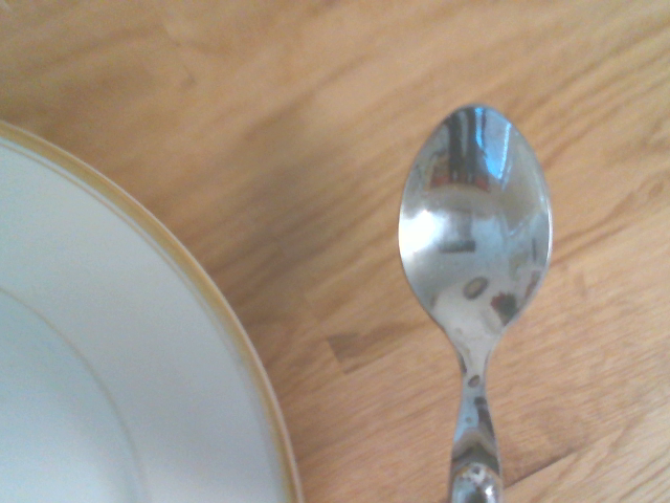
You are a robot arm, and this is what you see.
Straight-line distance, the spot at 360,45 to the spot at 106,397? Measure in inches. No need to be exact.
~5 in
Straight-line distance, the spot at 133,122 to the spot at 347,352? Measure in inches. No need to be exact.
~4 in
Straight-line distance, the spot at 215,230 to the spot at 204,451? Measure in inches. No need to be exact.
~3 in
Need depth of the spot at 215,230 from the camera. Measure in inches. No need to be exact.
The camera is 8 in from the spot at 215,230.
